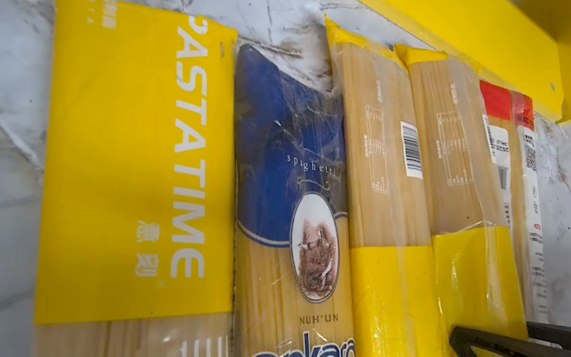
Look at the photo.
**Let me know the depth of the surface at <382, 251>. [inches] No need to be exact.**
About 9in.

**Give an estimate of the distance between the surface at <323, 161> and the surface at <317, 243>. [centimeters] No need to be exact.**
roughly 5cm

